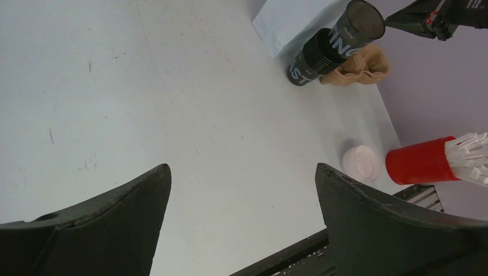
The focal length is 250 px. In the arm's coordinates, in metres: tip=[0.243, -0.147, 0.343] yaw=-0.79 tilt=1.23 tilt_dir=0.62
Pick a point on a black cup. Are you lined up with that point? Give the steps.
Black cup: at (359, 27)
Going straight down, the gripper lands at: (167, 202)
Offset right in the image ≈ 0.282 m
Offset up in the image ≈ 0.303 m
Image right, in the arm's axes = (cos(yaw), sin(yaw)) = (cos(-0.79), sin(-0.79)) = (0.704, -0.710)
Image up, in the arm's axes = (-sin(yaw), cos(yaw)) = (0.710, 0.704)
Move = offset right × image right + offset up × image up = 0.282 × (0.704, -0.710) + 0.303 × (0.710, 0.704) = (0.414, 0.013) m
Target = tip + move = (0.243, -0.147) + (0.414, 0.013) = (0.657, -0.134) m
Length of the move = √(0.414² + 0.013²) = 0.414 m
Lined up (within 0.02 m)? 0.414 ≥ 0.02, so no
